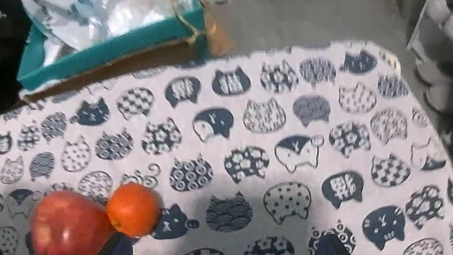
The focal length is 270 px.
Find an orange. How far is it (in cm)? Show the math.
Location: (132, 206)
Opposite edges: (110, 197), (157, 222)
Apparent size = sqrt((157 - 110)**2 + (222 - 197)**2) = 53 px
Real size ~ 4.3 cm
Distance from the camera = focal length * real size / apparent size = 270 * 4.3 / 53 = 21.9 cm
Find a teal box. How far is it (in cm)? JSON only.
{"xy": [32, 75], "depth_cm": 36.4}
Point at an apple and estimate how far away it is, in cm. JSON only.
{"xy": [71, 227], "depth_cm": 17.5}
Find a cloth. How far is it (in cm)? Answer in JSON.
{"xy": [262, 152], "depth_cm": 25.4}
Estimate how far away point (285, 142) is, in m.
0.25
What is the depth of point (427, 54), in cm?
77.8
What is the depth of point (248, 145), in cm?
25.8
